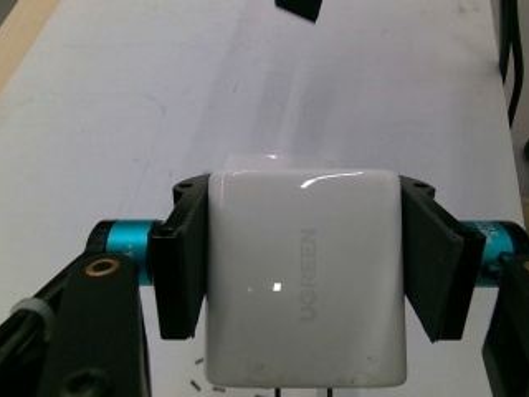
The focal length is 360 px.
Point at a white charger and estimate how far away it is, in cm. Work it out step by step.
Location: (303, 277)
Endpoints: (209, 272), (402, 272)
Apparent size = 402 - 209 = 193 px
Actual size ≈ 5.0 cm
Depth = focal length · actual size / apparent size = 360 · 5.0 / 193 = 9.3 cm
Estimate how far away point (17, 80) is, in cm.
39.8
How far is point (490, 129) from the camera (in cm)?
28.8
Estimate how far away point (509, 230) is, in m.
0.083
